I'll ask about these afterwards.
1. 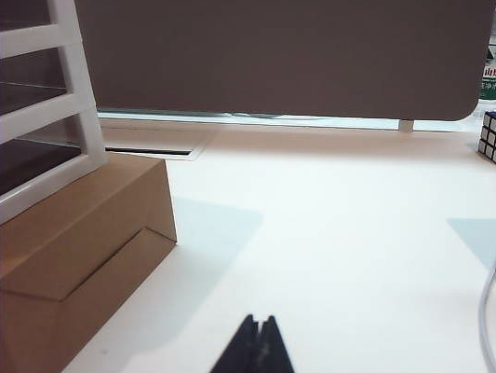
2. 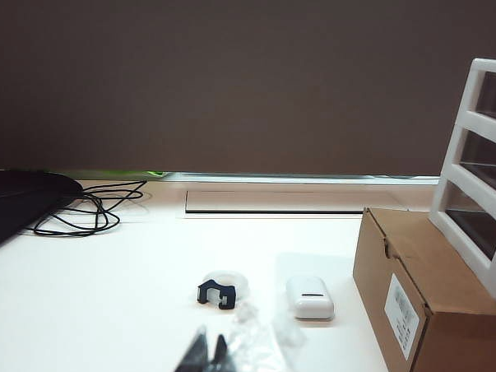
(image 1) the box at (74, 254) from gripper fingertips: 23 centimetres
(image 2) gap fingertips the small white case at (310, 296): 28 centimetres
